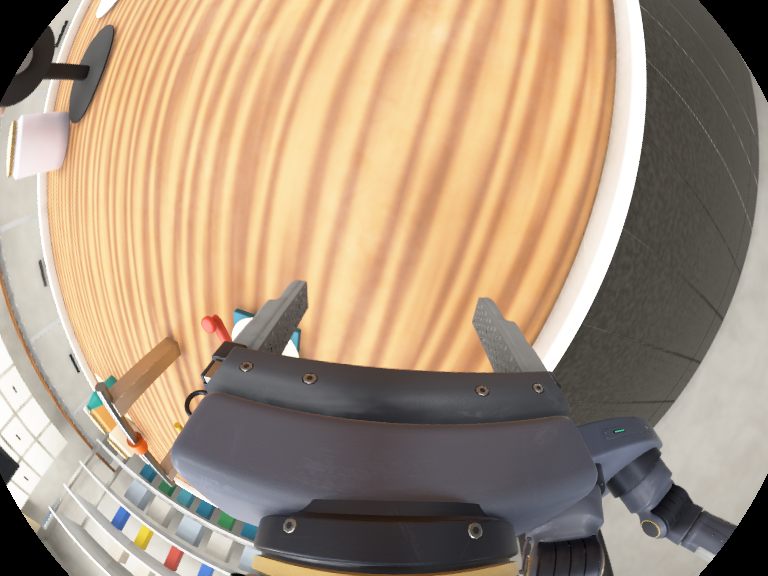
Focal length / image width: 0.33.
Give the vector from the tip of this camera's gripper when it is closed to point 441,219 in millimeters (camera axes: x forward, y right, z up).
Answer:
(113, 59, 86)

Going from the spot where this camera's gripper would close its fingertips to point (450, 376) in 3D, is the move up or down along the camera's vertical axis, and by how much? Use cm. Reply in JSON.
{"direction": "down", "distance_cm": 1.8}

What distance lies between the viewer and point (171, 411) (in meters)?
0.530

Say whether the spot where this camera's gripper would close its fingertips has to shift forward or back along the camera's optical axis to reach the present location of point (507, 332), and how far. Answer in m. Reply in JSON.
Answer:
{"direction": "back", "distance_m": 0.043}

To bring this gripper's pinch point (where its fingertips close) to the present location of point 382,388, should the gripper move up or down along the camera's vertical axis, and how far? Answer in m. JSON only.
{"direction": "down", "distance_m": 0.019}

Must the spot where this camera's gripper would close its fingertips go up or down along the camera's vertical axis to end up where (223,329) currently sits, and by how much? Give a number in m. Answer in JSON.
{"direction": "down", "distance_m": 0.043}

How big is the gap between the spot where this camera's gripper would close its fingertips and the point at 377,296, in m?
0.157

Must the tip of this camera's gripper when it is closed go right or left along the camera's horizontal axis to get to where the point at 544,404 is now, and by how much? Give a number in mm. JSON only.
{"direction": "right", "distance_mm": 43}

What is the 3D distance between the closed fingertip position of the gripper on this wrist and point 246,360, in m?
0.106

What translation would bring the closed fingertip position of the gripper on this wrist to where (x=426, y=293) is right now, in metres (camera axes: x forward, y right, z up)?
(0.149, 0.047, 0.003)

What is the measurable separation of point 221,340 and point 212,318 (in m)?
0.035

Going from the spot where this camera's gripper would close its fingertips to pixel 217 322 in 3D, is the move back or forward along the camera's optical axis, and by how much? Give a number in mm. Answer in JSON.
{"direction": "forward", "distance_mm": 105}

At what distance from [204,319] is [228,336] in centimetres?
4.2

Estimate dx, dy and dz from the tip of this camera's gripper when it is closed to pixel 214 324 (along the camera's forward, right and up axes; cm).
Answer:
(9.4, -20.6, -3.4)

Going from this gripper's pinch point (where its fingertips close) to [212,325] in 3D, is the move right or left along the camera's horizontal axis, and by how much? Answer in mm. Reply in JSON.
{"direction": "left", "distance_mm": 207}

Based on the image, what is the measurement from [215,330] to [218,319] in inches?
0.63

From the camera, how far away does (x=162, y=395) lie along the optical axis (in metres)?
0.501

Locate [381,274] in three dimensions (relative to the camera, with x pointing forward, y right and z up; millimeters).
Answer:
(308, -3, 16)

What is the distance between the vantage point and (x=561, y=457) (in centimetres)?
4.4

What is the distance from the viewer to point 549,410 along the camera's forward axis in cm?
5.9
